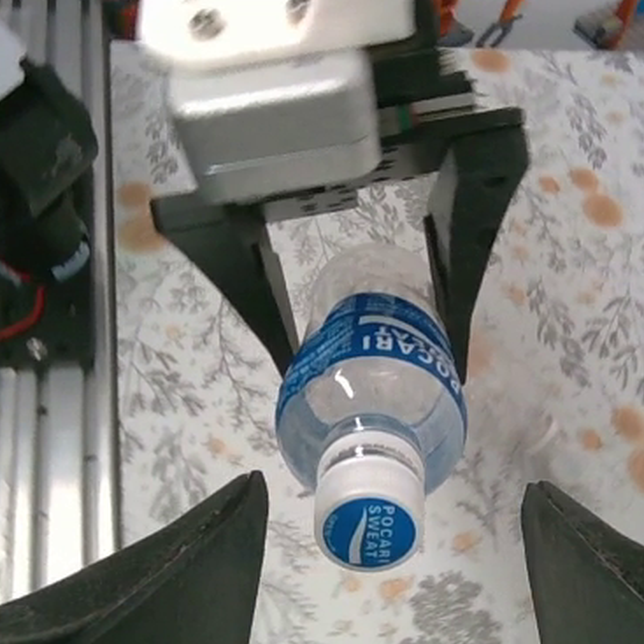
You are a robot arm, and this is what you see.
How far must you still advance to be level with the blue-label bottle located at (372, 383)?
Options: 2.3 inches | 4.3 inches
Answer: 2.3 inches
